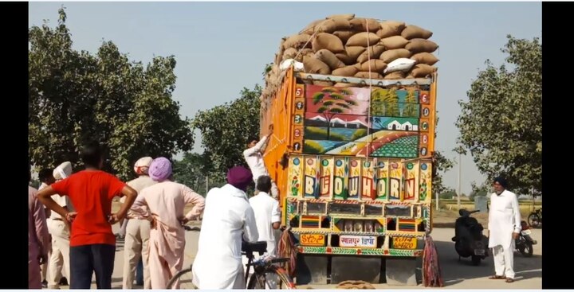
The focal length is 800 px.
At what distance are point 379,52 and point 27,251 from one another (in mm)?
6460

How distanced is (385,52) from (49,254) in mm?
5377

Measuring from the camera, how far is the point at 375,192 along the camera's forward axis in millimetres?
10586

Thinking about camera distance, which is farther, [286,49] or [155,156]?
[155,156]

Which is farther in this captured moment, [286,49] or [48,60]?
[48,60]

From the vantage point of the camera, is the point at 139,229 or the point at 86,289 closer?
the point at 86,289

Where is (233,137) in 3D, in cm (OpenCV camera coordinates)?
(-222, -37, 3344)

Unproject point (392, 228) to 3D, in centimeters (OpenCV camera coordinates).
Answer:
(141, 111, 1065)

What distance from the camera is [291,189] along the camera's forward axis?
34.5 ft

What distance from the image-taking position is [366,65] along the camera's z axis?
1129 centimetres

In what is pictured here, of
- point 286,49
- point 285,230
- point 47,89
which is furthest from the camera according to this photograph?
point 47,89

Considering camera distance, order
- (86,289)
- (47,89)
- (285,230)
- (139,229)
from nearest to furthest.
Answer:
(86,289)
(139,229)
(285,230)
(47,89)

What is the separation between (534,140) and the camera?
88.8ft

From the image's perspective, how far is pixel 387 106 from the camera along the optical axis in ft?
35.3

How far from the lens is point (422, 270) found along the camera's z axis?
1079 cm

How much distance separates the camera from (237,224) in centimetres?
605

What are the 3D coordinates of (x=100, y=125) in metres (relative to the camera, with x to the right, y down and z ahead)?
(-5.88, -0.66, 25.25)

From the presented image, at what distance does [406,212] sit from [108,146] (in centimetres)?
1621

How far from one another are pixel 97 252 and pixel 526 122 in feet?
73.8

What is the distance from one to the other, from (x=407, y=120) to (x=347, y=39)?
1.83 meters

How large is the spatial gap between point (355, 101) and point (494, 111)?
18344mm

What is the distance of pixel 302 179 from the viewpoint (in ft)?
34.4

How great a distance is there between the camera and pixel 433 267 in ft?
35.1
